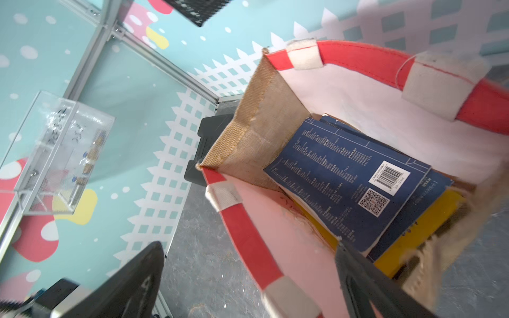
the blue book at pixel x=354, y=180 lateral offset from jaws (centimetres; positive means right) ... +14.1
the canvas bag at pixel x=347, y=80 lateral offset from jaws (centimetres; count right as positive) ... +10.8
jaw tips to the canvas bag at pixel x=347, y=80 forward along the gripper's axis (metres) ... 0.155
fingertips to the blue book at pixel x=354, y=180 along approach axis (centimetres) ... 14.2
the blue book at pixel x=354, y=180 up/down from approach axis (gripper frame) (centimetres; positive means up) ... -5.2
